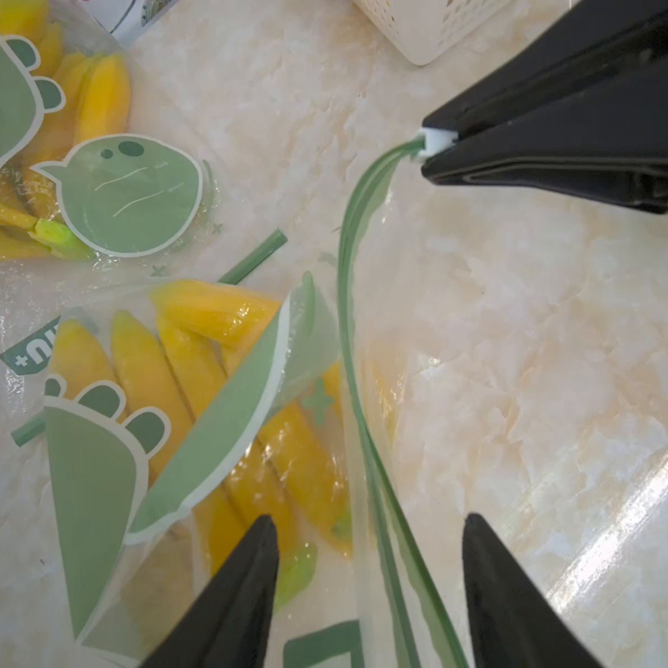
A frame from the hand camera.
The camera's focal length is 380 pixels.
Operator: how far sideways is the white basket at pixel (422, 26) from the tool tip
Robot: 1.5 in to the right
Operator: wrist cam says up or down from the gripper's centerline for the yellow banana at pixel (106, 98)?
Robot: up
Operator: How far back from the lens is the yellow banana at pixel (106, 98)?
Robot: 13.3 in
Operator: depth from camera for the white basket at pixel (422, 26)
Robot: 11.0 in
